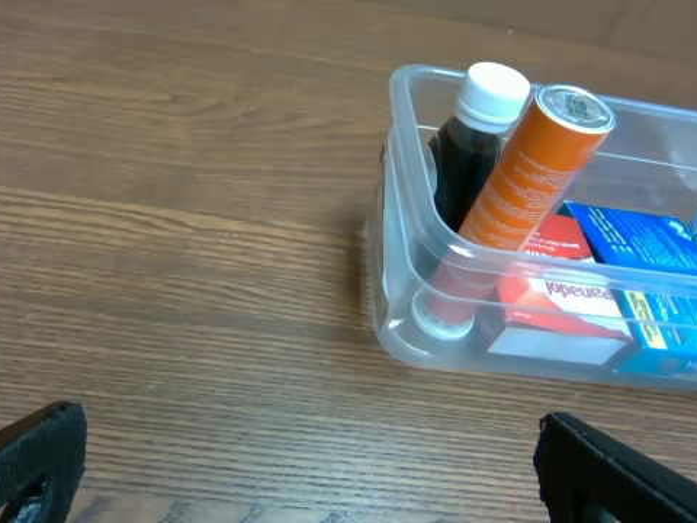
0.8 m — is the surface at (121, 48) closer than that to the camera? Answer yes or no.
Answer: Yes
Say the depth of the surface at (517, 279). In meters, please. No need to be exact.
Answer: Approx. 0.19 m
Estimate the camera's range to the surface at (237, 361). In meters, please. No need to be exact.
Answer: Approx. 0.23 m
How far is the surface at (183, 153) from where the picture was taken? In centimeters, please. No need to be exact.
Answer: Approx. 31 cm
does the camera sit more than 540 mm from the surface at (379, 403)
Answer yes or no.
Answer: No
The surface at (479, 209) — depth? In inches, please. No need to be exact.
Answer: Approx. 8 in
